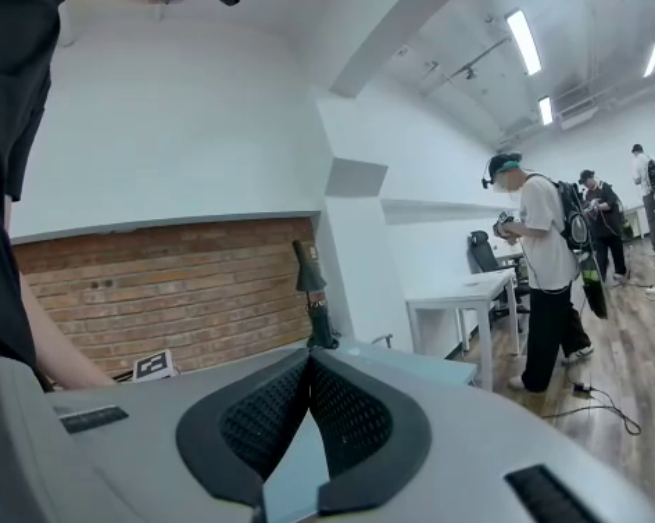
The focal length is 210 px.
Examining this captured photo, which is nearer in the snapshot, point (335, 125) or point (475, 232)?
point (335, 125)

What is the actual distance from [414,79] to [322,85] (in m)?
1.715

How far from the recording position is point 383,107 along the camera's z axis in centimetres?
159.9

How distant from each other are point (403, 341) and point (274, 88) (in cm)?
173.3

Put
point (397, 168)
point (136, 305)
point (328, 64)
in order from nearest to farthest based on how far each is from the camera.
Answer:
point (136, 305) → point (328, 64) → point (397, 168)

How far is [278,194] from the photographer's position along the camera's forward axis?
0.967m

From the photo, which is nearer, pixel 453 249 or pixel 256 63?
pixel 256 63

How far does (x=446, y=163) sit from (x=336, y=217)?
70.00 inches

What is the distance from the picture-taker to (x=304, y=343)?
998 mm

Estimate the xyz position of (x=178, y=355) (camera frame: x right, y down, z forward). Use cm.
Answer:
(-63.8, 42.4, 75.7)

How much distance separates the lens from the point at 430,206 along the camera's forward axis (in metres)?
1.736

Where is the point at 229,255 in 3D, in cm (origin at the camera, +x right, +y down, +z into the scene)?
(-46.2, -2.2, 93.3)

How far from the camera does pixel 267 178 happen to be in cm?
94.6

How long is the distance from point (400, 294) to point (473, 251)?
5.236 feet

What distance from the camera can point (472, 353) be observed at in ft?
5.624

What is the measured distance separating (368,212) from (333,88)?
0.769m

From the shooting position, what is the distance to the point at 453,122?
2.490m

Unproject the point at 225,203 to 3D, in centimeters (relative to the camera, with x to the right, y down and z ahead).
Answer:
(-44.4, -25.0, 83.0)

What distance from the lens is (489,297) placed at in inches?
40.31

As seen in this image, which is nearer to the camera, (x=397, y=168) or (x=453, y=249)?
(x=397, y=168)

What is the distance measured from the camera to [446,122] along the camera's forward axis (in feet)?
7.666

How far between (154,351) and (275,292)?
0.620m

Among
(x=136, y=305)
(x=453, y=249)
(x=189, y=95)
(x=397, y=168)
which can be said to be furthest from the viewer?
(x=453, y=249)
